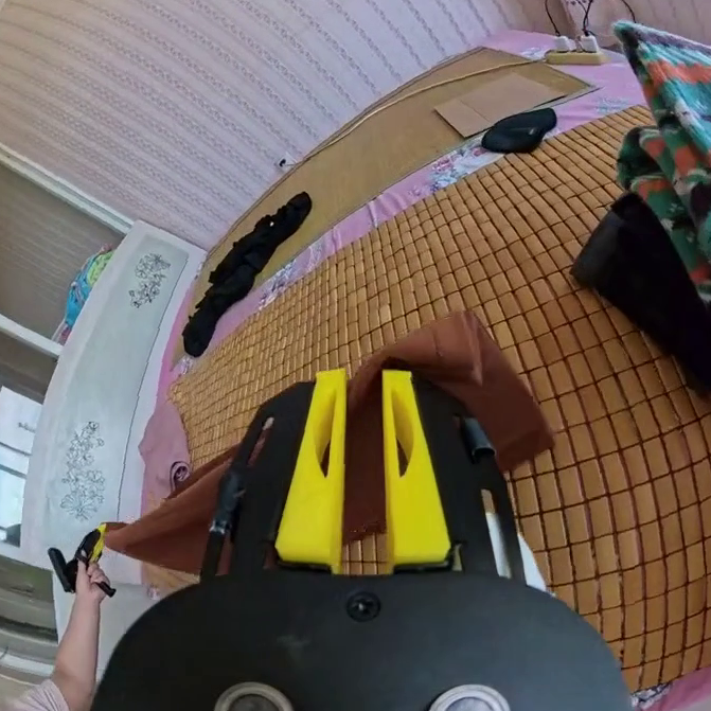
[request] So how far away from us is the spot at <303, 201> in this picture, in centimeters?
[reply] About 90.2 cm
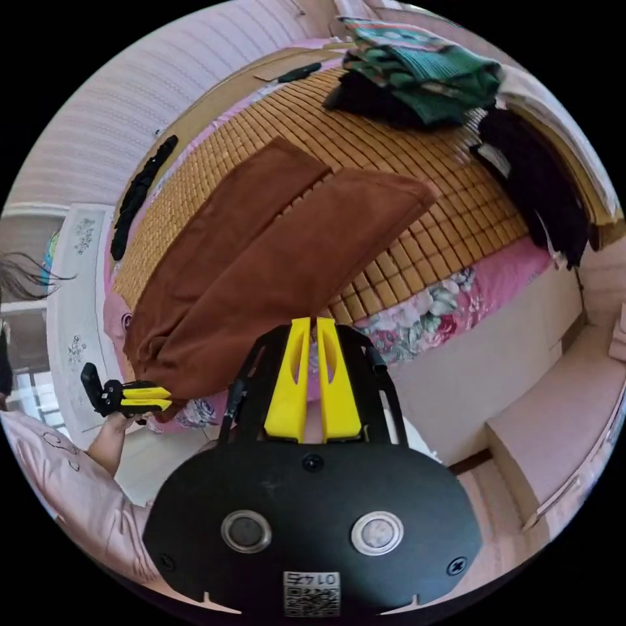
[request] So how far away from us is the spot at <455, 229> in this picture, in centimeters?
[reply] About 20.7 cm
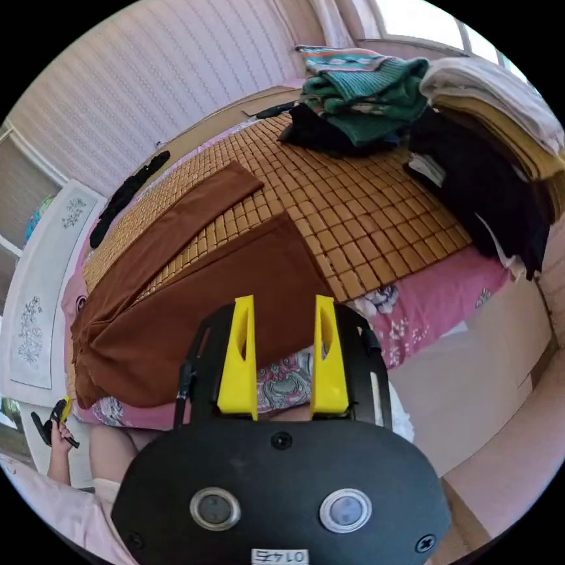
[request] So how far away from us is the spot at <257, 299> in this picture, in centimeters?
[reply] About 25.0 cm
